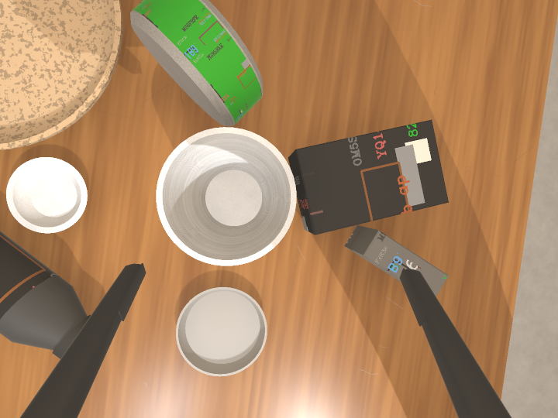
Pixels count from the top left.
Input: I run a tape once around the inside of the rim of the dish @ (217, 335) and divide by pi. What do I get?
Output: 65 mm
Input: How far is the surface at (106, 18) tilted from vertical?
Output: 65°
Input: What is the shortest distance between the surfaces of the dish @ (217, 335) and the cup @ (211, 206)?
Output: 41 mm
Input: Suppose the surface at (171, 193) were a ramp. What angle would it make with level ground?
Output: 81°
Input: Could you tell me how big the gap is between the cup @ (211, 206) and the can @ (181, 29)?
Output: 14 mm
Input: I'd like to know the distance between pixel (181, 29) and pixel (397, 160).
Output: 154 mm
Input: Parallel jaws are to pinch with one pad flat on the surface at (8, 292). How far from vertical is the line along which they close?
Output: 27°
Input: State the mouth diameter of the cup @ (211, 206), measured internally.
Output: 70 mm
